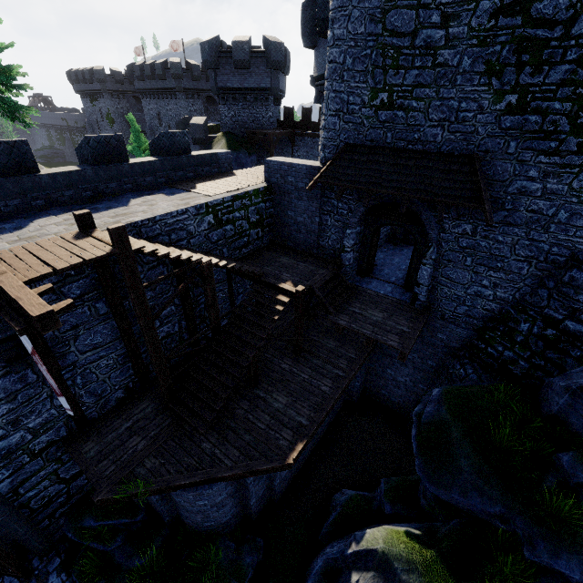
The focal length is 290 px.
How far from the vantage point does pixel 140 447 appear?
901 centimetres

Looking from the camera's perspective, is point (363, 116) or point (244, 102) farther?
point (244, 102)

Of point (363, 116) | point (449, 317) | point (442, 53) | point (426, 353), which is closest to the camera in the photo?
point (442, 53)

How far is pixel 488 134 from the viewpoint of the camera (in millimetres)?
8281

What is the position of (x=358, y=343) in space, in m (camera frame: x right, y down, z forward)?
(3.02, 2.36, 13.14)

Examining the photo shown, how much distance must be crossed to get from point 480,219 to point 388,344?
16.2 ft

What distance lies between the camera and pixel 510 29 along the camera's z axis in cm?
721

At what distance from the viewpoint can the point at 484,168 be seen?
8.68m

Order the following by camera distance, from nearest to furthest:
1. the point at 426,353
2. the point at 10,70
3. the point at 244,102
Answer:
1. the point at 426,353
2. the point at 10,70
3. the point at 244,102

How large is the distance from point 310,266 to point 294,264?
69 cm

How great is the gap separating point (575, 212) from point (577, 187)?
673 mm

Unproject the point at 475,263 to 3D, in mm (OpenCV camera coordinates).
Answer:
(6264, -943, 9898)

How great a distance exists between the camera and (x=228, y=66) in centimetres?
2488

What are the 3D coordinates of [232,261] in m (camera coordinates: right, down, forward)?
(-2.18, -1.10, 10.81)

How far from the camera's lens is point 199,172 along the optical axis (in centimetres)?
1397

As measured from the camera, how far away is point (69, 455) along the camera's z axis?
9484 mm

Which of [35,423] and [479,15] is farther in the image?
[35,423]

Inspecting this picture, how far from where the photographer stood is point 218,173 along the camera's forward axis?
1489 centimetres

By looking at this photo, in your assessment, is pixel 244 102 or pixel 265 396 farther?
pixel 244 102

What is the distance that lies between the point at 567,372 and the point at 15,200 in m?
16.8

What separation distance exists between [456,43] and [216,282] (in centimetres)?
1091

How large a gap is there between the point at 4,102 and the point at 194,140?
13278 mm

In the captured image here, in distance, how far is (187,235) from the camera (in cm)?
1040
